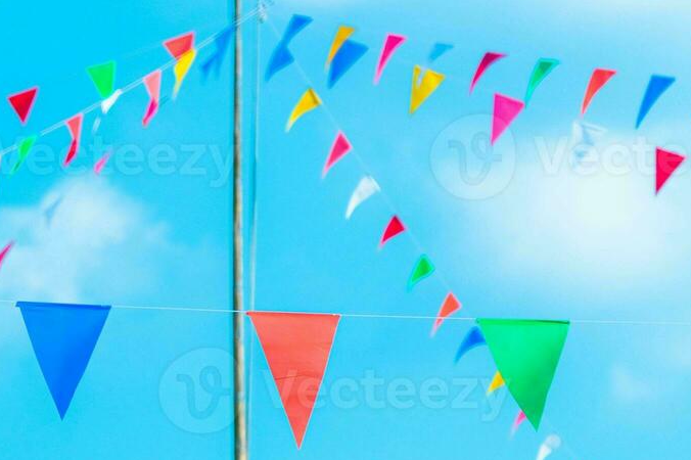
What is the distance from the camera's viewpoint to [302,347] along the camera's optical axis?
8343 millimetres

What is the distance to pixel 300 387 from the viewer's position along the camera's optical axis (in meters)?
8.37

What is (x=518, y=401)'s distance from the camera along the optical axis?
27.2 feet

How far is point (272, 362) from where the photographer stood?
8.30 metres

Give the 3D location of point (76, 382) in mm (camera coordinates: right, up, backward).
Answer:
(-1555, -883, -7887)

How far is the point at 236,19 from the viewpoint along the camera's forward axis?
10.3 metres

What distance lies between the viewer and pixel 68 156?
10111 millimetres

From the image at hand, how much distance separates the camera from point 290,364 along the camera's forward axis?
8342 millimetres

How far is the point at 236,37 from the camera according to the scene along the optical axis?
10.2 m

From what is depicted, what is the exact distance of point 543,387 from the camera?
8262 millimetres
